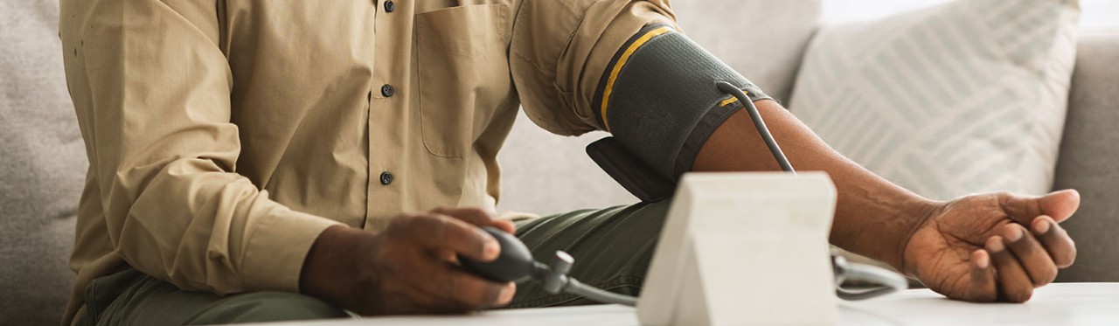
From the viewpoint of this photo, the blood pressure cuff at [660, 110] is 1.37 meters away.
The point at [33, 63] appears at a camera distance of 1.70 meters.
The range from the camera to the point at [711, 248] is 0.88 meters.
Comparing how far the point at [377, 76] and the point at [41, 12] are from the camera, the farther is the point at [41, 12].
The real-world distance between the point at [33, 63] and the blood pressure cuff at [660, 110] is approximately 0.72 meters.
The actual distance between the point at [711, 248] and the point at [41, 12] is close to 1.06 meters.
